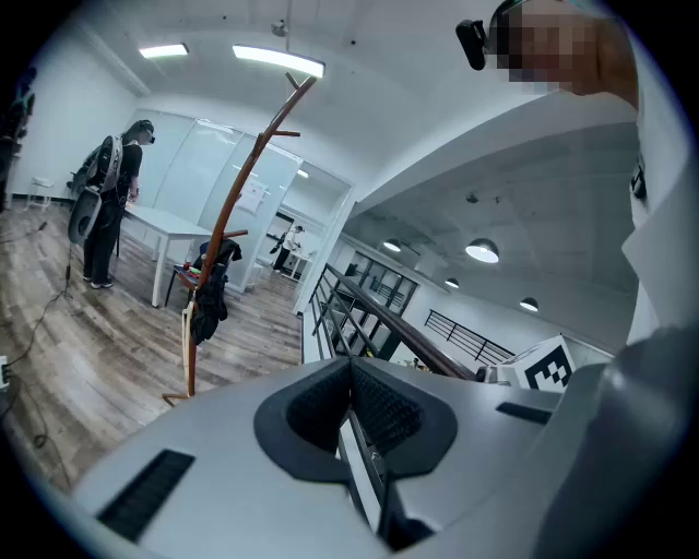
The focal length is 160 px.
Q1. Is point (214, 177) or the umbrella located at (212, 286) the nearer one? Answer in a sentence.
A1. The closer one is the umbrella located at (212, 286).

Q2. Can you tell how far point (226, 176) is from the camera in feet? Tell me briefly.
A2. 7.1 feet from the camera.

Q3. Camera-to-stand located at (233, 191) range in feet? Tell me briefly.
A3. 1.5 feet.

Q4. Could you estimate how much farther point (273, 283) is from the camera than point (354, 140) in feet? Tell me briefly.
A4. 4.8 feet.

